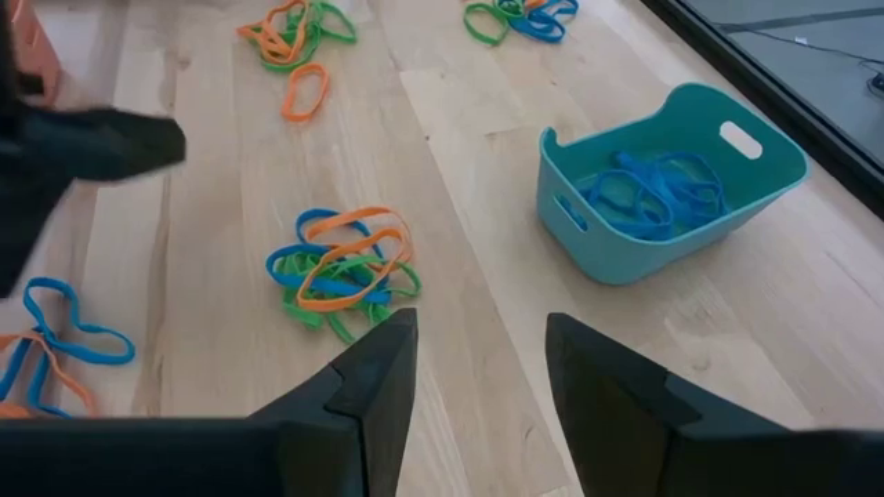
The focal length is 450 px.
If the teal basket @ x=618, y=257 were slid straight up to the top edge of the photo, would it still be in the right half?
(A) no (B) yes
B

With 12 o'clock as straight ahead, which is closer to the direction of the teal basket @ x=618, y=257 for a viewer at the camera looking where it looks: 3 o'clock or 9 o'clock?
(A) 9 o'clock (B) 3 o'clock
B

